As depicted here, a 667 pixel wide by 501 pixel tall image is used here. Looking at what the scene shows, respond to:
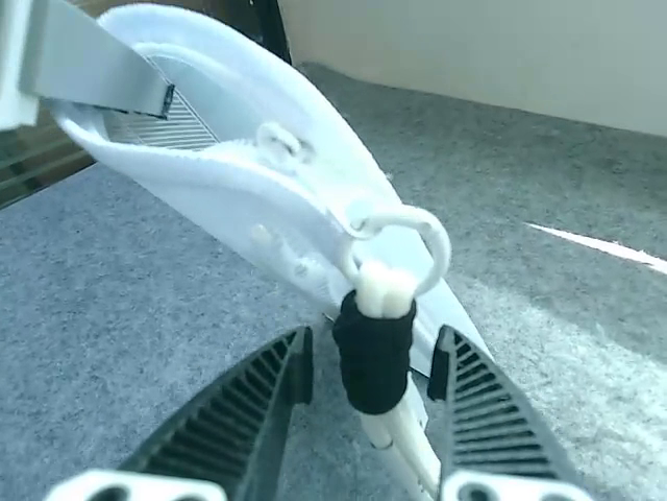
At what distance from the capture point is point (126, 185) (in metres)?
0.51

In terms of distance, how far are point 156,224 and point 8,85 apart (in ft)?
1.13

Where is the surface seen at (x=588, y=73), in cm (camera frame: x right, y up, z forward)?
(21.1, 15.5, 41.2)

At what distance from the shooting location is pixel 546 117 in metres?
0.45

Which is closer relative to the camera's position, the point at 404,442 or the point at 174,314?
the point at 404,442

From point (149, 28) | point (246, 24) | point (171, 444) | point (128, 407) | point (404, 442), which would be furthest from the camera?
point (246, 24)

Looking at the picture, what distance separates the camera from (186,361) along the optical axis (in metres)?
0.30

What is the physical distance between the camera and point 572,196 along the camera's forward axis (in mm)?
354

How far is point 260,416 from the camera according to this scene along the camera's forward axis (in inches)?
3.76

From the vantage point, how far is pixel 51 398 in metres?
0.29

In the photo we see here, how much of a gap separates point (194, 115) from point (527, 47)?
0.38m

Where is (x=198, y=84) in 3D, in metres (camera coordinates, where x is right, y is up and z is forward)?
(-0.051, 0.057, 0.161)

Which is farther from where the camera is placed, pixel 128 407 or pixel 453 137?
pixel 453 137

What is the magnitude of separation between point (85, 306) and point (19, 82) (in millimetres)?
294

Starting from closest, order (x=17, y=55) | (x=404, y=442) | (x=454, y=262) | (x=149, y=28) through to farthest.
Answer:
(x=17, y=55) < (x=404, y=442) < (x=149, y=28) < (x=454, y=262)

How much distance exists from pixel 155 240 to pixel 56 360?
0.13m

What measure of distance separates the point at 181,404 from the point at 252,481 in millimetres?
214

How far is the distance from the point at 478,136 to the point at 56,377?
1.296ft

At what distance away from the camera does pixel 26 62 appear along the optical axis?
105 millimetres

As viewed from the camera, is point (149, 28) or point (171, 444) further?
point (149, 28)

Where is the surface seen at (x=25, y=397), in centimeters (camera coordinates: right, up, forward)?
(-20.5, -9.3, 29.9)

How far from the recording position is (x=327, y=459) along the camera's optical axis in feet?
0.76

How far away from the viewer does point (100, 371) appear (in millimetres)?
305
